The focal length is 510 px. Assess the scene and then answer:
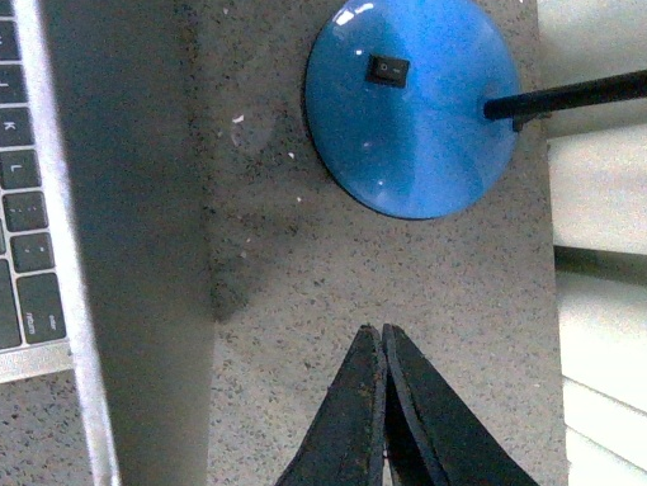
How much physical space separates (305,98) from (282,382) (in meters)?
0.158

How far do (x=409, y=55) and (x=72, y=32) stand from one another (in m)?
0.223

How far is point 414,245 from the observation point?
1.013 feet

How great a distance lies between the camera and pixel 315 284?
0.942 ft

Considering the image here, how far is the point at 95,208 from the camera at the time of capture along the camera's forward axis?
8.0cm

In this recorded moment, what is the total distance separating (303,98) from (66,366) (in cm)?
18.1

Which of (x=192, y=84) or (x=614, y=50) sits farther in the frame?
(x=614, y=50)

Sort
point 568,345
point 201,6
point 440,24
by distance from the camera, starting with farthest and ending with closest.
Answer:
point 568,345 → point 440,24 → point 201,6

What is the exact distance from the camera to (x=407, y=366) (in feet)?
0.279

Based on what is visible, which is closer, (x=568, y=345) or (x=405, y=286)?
(x=405, y=286)

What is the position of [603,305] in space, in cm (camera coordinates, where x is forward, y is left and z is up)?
(33.0, -18.4, -4.1)

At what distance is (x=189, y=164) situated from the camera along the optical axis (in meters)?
0.228

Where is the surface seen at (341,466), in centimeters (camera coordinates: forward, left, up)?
(6.5, -0.2, -2.8)

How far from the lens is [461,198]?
0.993 feet

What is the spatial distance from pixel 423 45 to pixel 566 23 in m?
0.114

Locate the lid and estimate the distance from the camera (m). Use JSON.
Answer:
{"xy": [414, 127], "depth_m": 0.275}

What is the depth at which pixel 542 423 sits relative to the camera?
35.6cm

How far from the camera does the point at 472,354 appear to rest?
33.0 cm
